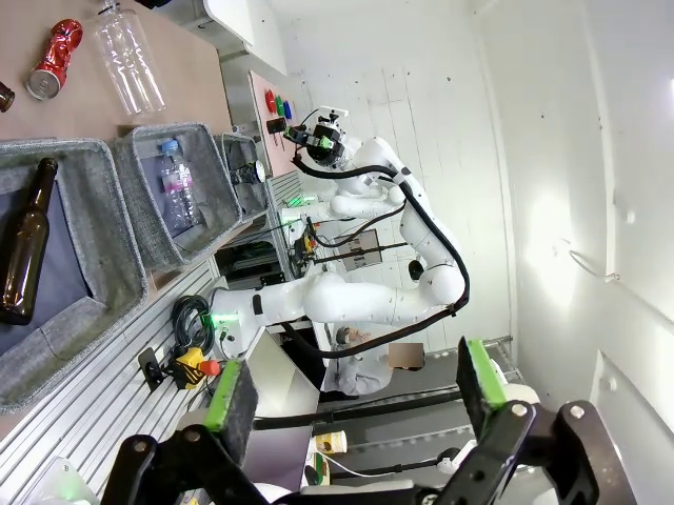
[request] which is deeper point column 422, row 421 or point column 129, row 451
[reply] Point column 422, row 421
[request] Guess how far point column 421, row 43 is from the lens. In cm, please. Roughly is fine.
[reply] 312 cm
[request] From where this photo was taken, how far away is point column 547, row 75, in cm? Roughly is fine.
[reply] 216 cm
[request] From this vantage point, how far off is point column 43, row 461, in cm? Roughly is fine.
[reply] 38 cm
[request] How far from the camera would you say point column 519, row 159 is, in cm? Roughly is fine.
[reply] 303 cm
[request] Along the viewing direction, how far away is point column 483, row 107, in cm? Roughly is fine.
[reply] 325 cm
